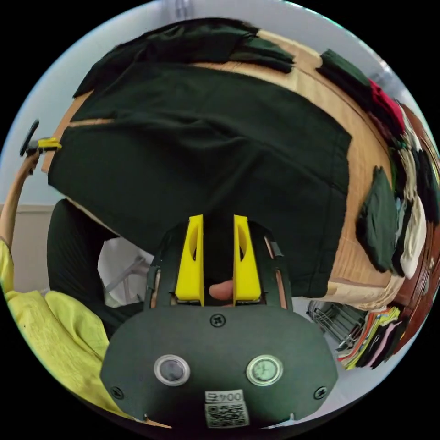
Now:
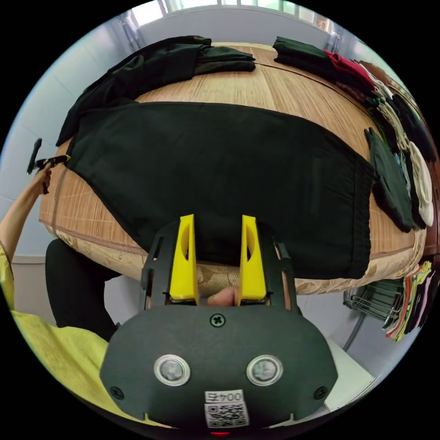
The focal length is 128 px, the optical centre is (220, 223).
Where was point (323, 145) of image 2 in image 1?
[315, 165]
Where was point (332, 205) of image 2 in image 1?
[300, 216]
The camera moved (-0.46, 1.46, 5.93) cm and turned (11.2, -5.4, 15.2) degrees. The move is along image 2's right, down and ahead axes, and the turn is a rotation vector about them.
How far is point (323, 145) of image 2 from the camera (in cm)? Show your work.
Match in image 1: (315, 165)
Lens distortion: too large to triangulate
Estimated depth ~ 18.2 cm
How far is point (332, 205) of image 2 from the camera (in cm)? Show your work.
Match in image 1: (300, 216)
Lens distortion: too large to triangulate
Estimated depth ~ 16.7 cm
